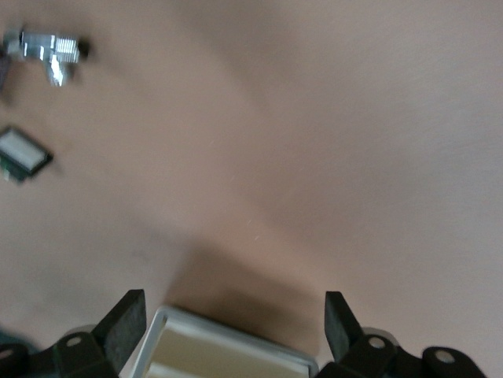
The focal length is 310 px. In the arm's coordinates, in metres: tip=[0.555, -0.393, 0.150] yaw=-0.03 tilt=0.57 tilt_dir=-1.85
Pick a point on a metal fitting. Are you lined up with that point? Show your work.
Metal fitting: at (51, 51)
Going straight down, the gripper lands at: (267, 161)
Gap right in the picture ≈ -0.169 m
Gap up in the picture ≈ 0.099 m
Picture right, in the arm's axes = (cos(yaw), sin(yaw)) = (cos(-0.03), sin(-0.03)) = (1.000, -0.030)
Picture up, in the arm's axes = (-sin(yaw), cos(yaw)) = (0.030, 1.000)
Move = gap right × picture right + gap up × picture up = -0.169 × (1.000, -0.030) + 0.099 × (0.030, 1.000) = (-0.166, 0.104) m
New position = tip + move = (0.555, -0.393) + (-0.166, 0.104) = (0.389, -0.289) m
Length of the move = √((-0.166)² + 0.104²) = 0.196 m
Lined up (within 0.02 m)? 0.196 ≥ 0.02, so no
